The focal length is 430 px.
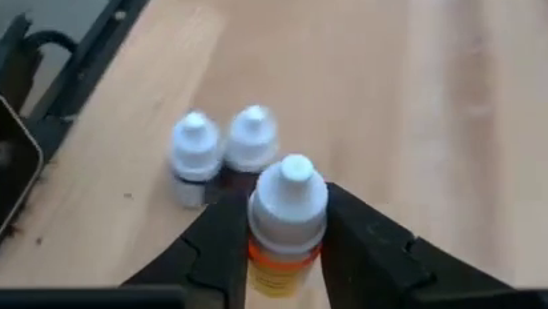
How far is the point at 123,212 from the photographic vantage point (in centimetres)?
16.3

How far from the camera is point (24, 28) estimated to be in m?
0.157

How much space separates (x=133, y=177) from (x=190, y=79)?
0.056m

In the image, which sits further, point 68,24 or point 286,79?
point 68,24

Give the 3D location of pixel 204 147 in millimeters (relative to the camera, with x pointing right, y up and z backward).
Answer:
(-22, 2, -134)

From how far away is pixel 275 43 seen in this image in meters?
0.218

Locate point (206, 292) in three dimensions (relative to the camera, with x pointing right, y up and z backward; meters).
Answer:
(-0.009, -0.018, -0.057)

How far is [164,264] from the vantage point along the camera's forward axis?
0.215 feet

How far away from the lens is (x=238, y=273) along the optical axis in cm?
7.5

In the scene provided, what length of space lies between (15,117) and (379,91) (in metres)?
0.157

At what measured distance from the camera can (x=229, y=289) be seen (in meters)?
0.064

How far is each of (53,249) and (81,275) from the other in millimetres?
15

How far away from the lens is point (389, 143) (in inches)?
7.73

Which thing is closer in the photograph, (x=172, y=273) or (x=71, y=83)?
(x=172, y=273)

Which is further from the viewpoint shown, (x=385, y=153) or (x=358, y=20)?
(x=358, y=20)

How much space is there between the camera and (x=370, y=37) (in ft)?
0.752

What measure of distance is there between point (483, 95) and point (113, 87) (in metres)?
0.178

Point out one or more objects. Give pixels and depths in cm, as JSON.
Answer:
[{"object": "orange-labelled food coloring bottle", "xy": [285, 223], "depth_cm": 8.9}]
